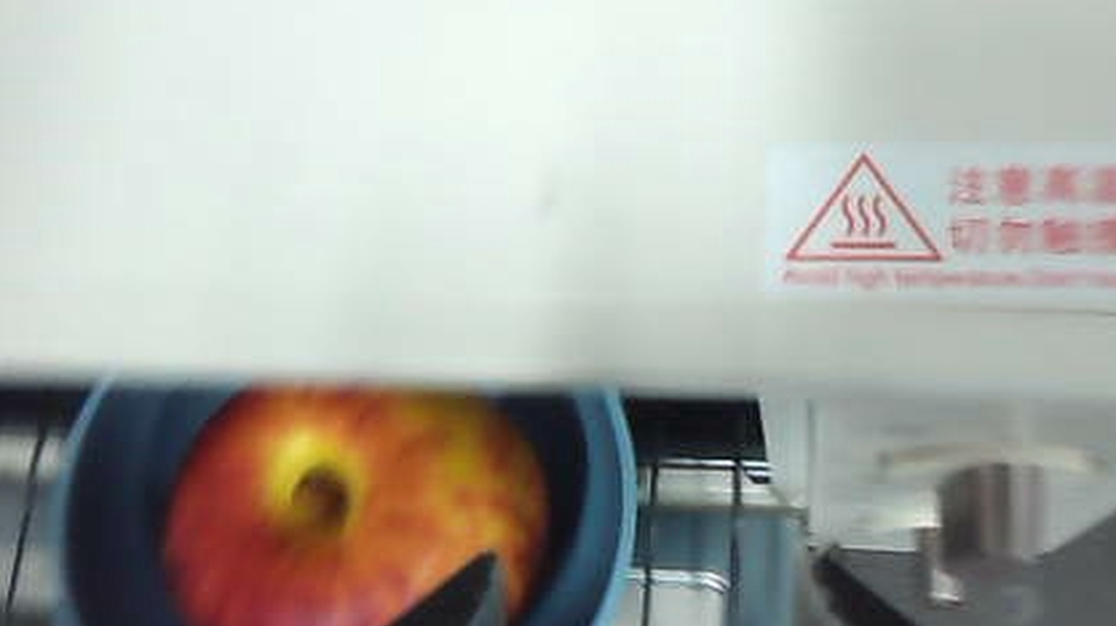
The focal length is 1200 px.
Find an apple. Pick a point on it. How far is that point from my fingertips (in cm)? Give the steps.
Where the fingertips would meet: at (657, 584), depth ≈ 13.4 cm
Apple: at (330, 504), depth ≈ 22.8 cm
Ahead = object depth - fingertip depth = 22.8 - 13.4 = 9.4 cm
Right of the fingertips ≈ -6.2 cm
Down from the fingertips ≈ 0.3 cm
Distance = √(ahead² + right² + down²) = √(9.4² + (-6.2)² + 0.3²) = 11.3 cm
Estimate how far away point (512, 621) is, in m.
0.239
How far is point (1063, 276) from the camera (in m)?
0.164
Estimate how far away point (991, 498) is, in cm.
20.2
